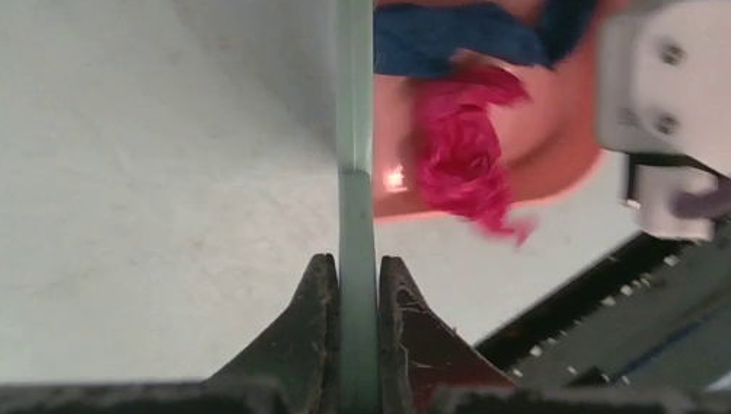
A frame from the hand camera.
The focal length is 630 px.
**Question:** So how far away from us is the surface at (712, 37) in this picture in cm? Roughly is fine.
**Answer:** 16

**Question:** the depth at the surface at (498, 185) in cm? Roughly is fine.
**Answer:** 31

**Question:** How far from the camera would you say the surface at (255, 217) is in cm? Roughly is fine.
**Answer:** 30

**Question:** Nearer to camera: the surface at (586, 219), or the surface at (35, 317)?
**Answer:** surface at (35, 317)

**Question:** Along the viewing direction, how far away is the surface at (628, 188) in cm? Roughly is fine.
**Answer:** 19

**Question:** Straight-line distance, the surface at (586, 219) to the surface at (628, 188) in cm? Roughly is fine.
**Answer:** 18

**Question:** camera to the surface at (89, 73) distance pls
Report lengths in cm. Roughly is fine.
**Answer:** 26

